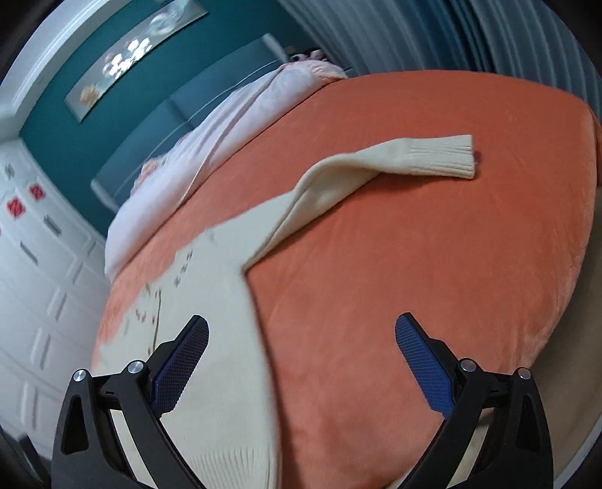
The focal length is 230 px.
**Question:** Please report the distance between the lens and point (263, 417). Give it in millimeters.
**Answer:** Maybe 180 millimeters.

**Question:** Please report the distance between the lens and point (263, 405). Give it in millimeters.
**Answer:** Maybe 189 millimeters.

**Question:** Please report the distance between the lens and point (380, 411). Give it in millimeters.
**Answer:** Maybe 152 millimeters.

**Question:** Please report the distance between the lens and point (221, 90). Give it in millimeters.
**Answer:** Maybe 1396 millimeters.

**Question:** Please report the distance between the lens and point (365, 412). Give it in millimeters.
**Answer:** Maybe 158 millimeters.

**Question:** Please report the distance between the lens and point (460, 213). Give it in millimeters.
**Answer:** Maybe 217 millimeters.

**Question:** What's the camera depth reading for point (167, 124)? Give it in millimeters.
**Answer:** Around 1377 millimeters.

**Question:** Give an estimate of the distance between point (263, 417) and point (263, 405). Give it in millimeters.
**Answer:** My estimate is 13 millimeters.

